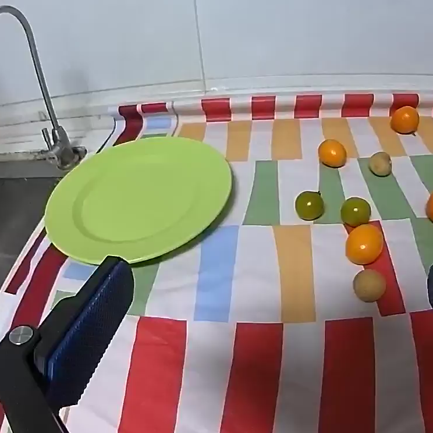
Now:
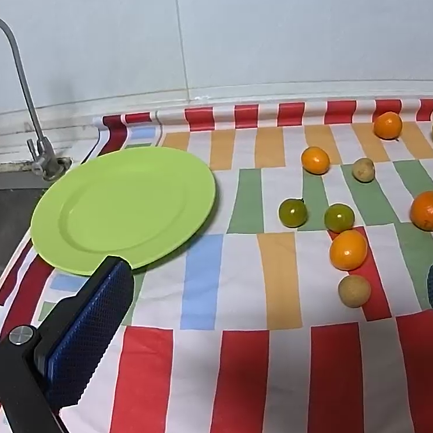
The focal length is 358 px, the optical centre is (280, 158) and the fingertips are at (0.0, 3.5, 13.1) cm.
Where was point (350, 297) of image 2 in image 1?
[365, 292]
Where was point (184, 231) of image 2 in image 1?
[199, 222]
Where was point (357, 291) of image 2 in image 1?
[372, 286]
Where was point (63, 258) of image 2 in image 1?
[77, 247]
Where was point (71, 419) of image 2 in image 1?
[75, 415]
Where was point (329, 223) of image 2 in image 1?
[345, 217]
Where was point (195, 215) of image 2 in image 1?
[210, 206]
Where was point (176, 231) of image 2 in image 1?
[190, 222]
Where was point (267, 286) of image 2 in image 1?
[282, 279]
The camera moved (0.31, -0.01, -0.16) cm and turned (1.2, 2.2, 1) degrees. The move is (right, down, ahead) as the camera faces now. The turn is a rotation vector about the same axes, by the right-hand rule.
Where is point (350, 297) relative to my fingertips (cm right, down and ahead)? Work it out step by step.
Same point in image 1: (365, 292)
Lens distortion: too large to triangulate
Depth ≈ 26.3 cm
Right of the camera ≈ 5.5 cm
Down from the camera ≈ 11.0 cm
Offset = (right, down, depth) - fingertips = (5.5, 11.0, 26.3) - (0.0, 3.5, 13.1) = (5.5, 7.5, 13.2) cm
Would closing now pinch that exact spot? no
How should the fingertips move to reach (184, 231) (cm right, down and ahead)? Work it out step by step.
Same point in image 1: (199, 222)
Lens distortion: small
Without the rotation = (199, 222) rotated by (-1.2, -2.2, -1) degrees = (185, 232)
Shift in x = 185 - 184 = 1 px, too small to triangulate
Depth ≈ 32.7 cm
Right of the camera ≈ -9.1 cm
Down from the camera ≈ 6.9 cm
Offset = (right, down, depth) - fingertips = (-9.1, 6.9, 32.7) - (0.0, 3.5, 13.1) = (-9.1, 3.4, 19.6) cm
Would closing now pinch that exact spot? no
